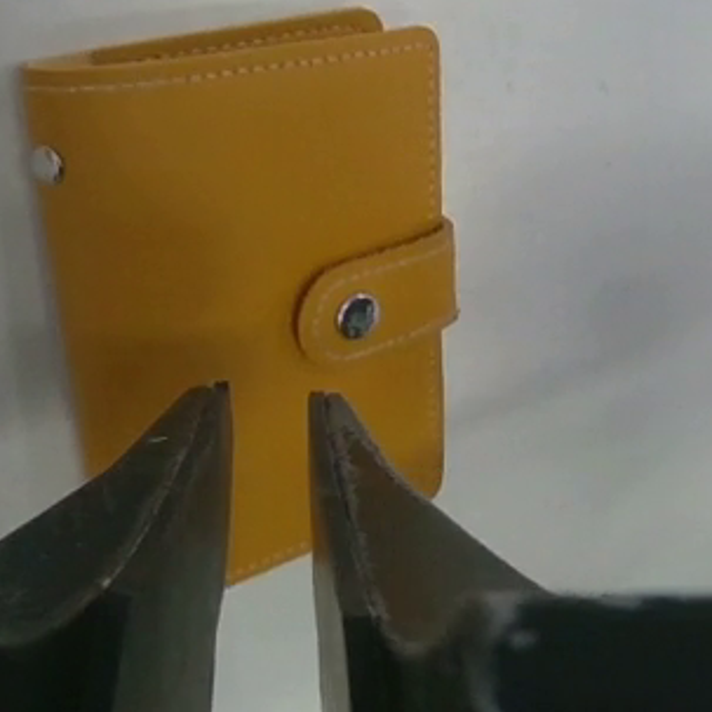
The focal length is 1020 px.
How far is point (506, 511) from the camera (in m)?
0.27
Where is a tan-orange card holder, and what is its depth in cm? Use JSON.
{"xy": [238, 153], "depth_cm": 17.9}
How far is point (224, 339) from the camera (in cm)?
18.8
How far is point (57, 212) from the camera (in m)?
0.17
